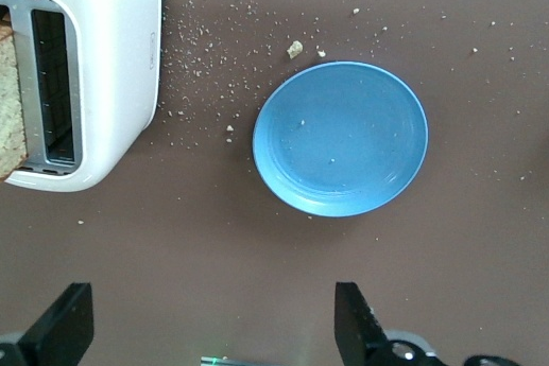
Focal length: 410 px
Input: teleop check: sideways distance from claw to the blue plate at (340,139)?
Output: 13 centimeters right
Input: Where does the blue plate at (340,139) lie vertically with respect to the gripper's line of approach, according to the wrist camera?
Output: 3 centimeters up
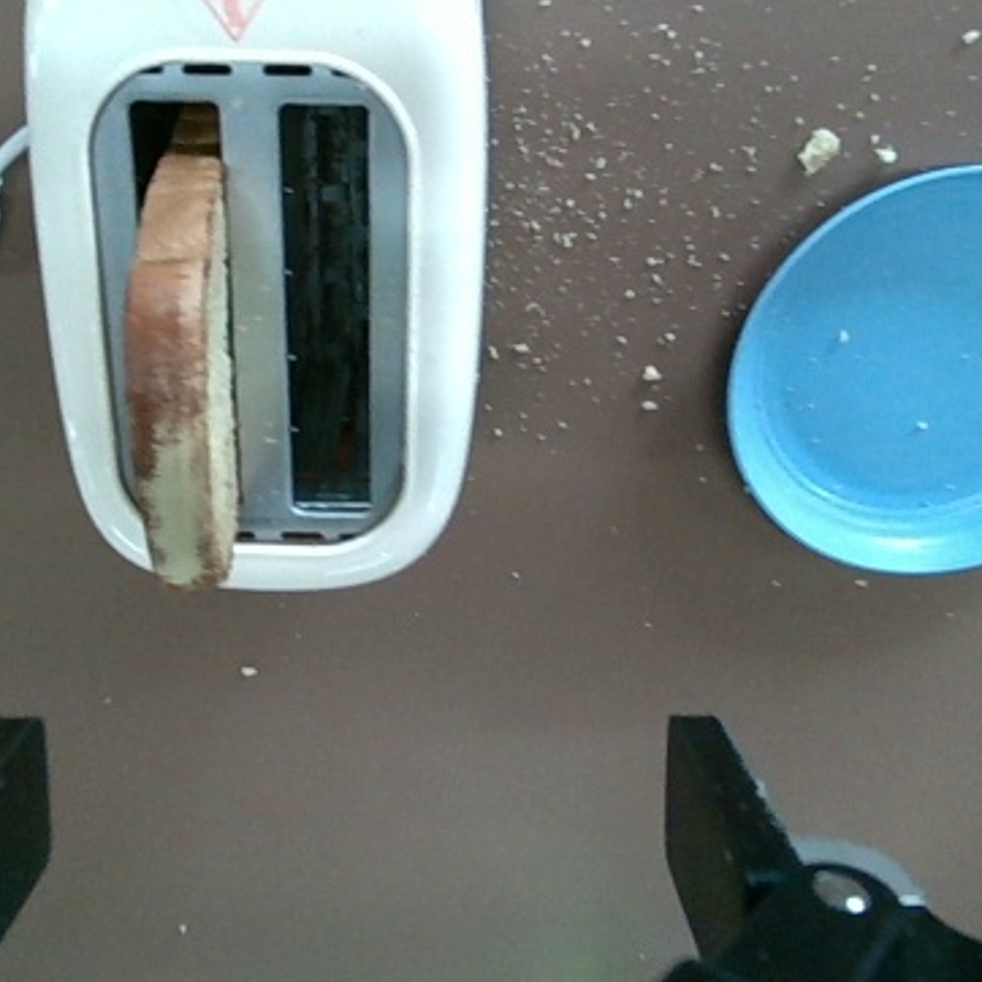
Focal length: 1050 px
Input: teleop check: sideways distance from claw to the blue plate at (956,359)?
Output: 25 centimeters right
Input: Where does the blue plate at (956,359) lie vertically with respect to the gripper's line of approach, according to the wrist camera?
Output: 3 centimeters up
